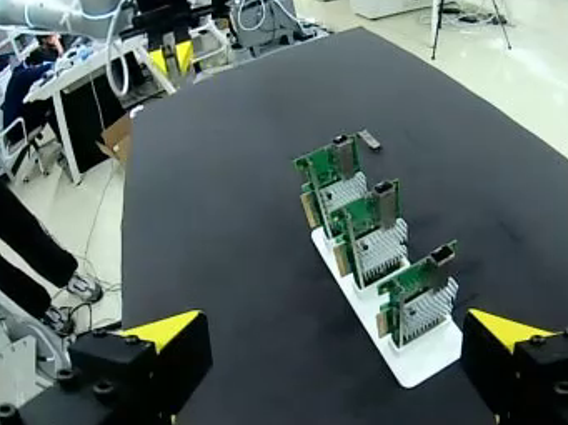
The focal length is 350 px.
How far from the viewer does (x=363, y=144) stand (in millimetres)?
538

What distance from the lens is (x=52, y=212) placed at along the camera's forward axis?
7.093 ft

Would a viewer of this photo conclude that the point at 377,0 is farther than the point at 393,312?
Yes

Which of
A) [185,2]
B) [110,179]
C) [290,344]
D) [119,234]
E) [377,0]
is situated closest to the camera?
[290,344]

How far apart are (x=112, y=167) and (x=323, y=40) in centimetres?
193.0

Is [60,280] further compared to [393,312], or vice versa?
[60,280]

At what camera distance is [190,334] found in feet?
0.356

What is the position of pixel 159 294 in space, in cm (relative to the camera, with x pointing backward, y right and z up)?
(-45.3, -17.3, -11.1)

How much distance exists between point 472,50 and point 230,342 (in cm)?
260.5

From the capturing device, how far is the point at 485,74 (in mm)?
1880

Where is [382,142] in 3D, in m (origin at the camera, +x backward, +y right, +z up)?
(-0.531, 0.153, 0.110)

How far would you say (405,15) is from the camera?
2856 millimetres

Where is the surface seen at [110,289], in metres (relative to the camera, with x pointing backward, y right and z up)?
(-1.537, -0.851, -0.372)

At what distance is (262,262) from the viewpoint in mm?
443

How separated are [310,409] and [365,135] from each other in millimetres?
408

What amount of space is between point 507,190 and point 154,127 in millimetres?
735

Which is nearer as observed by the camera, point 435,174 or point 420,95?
point 435,174

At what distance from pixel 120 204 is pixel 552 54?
10.435 ft

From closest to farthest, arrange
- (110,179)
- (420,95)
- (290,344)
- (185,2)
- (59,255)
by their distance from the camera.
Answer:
(290,344) → (185,2) → (420,95) → (59,255) → (110,179)

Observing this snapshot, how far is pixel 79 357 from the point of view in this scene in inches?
3.03

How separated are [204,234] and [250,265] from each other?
101mm

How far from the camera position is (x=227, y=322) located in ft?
1.305

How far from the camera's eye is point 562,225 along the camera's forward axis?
1.106ft
